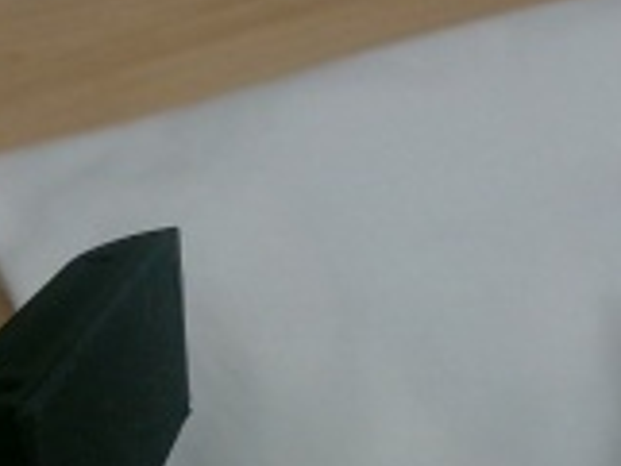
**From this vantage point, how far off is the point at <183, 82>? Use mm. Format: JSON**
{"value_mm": 267}

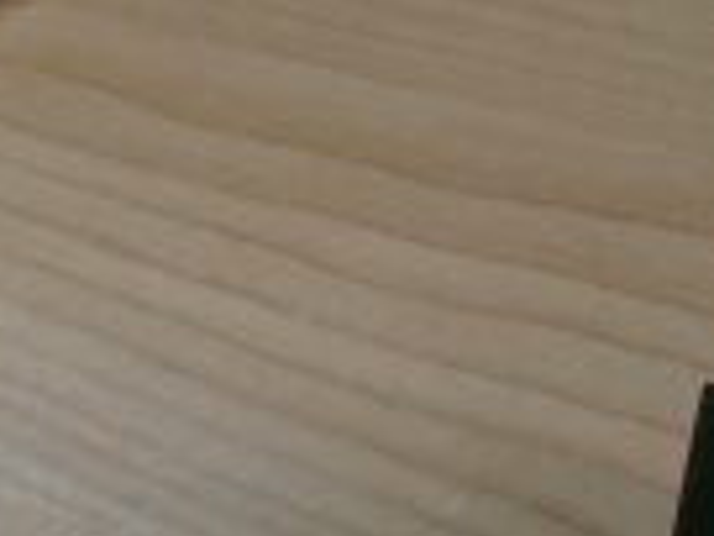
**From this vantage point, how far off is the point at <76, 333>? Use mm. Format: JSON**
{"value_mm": 145}

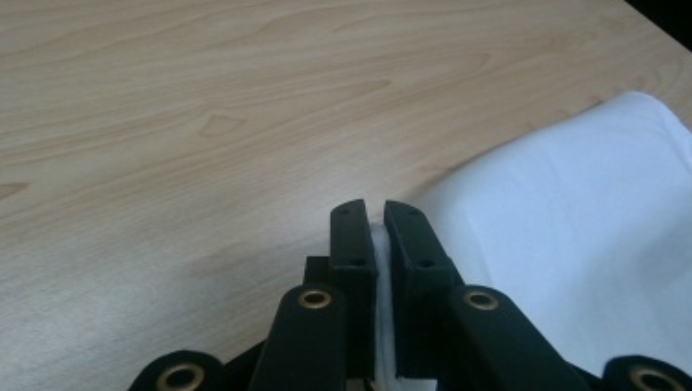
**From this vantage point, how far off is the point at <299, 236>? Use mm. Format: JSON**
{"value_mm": 154}

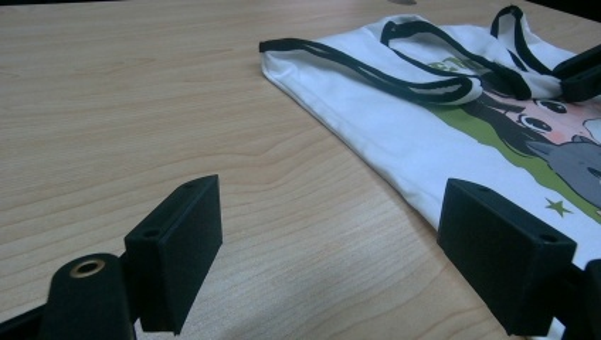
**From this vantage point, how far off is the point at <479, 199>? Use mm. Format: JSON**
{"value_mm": 82}

